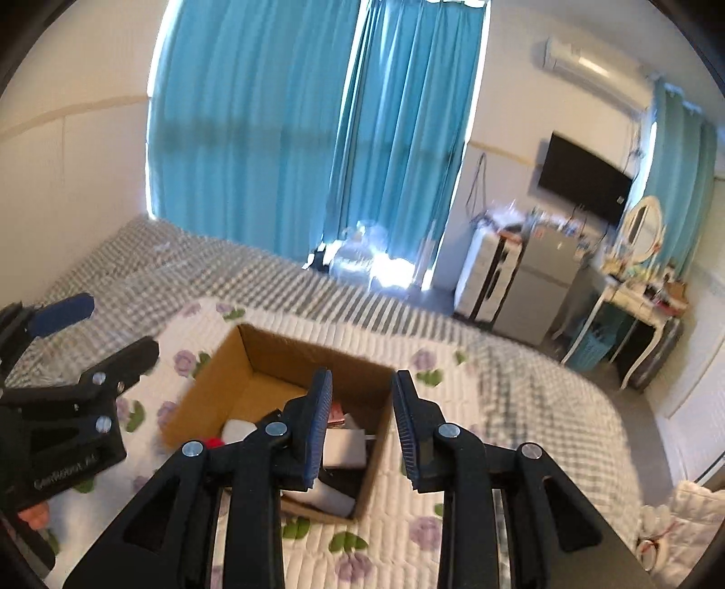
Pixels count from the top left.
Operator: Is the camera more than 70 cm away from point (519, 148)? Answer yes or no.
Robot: yes
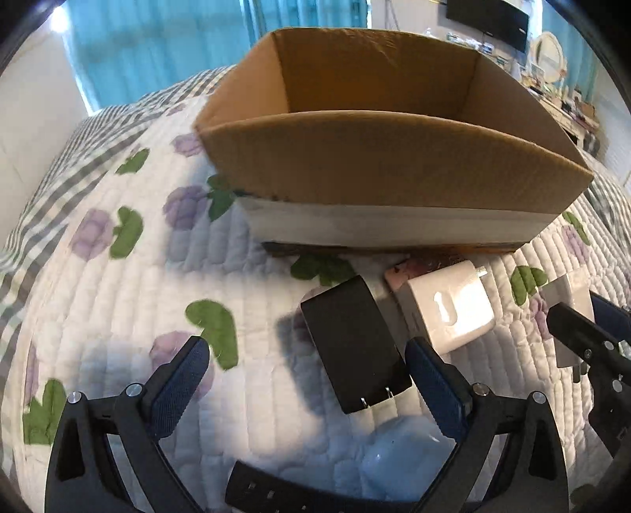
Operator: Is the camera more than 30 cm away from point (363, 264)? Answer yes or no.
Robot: no
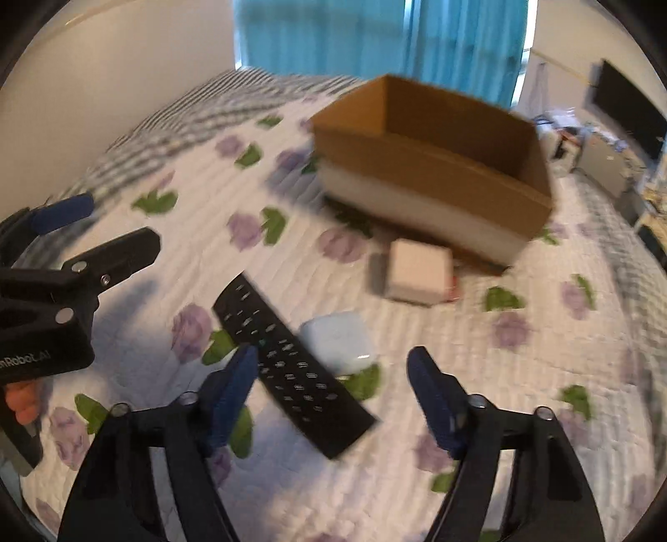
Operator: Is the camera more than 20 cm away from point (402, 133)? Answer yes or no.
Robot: yes
